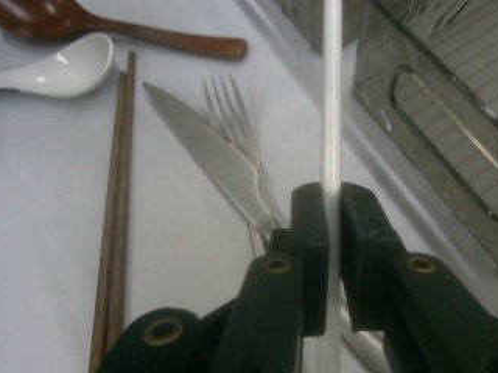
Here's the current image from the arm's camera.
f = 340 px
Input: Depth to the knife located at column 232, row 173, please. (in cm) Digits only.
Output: 19
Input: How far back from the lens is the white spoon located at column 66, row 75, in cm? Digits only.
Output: 23
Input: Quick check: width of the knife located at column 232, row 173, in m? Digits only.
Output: 0.02
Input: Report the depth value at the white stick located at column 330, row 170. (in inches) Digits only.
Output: 3
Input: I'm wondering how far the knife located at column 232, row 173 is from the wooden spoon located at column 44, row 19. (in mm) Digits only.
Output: 176
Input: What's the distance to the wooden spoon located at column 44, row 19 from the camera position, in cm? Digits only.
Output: 23
